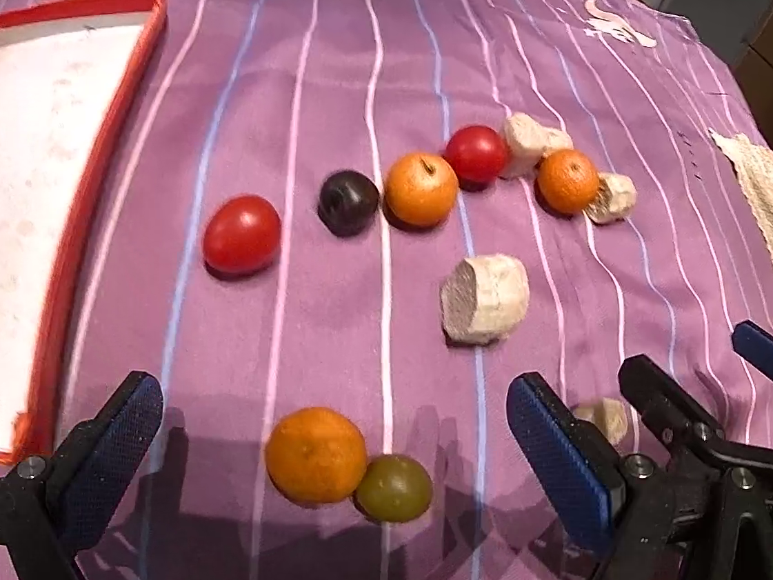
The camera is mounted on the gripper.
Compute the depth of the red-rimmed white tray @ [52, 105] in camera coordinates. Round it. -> ~8 inches
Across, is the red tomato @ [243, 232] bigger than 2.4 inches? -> No
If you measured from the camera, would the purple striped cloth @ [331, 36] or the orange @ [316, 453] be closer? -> The orange
